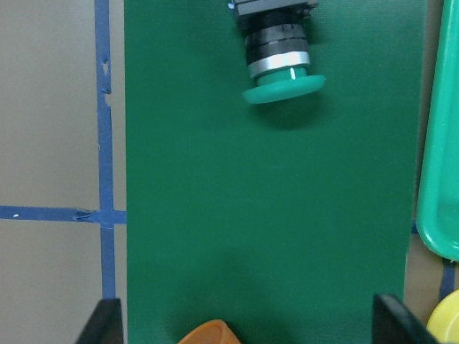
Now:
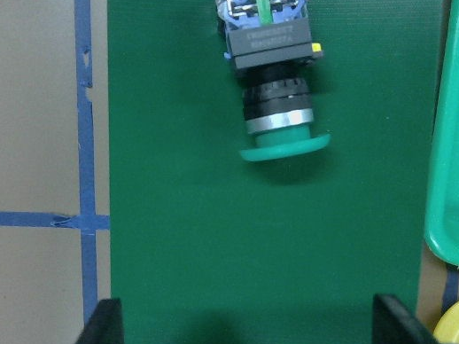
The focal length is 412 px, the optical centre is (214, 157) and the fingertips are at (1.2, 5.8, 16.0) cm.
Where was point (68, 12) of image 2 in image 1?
[89, 26]
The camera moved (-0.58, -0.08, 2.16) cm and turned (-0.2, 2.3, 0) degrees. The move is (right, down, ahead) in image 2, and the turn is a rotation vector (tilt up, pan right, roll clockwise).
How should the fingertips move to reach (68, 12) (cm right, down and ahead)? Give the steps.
Same point in image 1: (89, 26)
Lens distortion: small, but the shift is too small to rely on once the turn is undone
Estimated depth ≈ 25.4 cm
Right of the camera = (x − centre x) × depth ÷ focal length = (68 − 214) × 25.4 ÷ 412 = -9.0 cm
Down from the camera = (y − centre y) × depth ÷ focal length = (12 − 157) × 25.4 ÷ 412 = -8.9 cm
Offset = (right, down, depth) − fingertips = (-9.0, -8.9, 25.4) − (1.2, 5.8, 16.0) = (-10.2, -14.7, 9.4) cm
If I closed now, would that point be between the fingertips? no
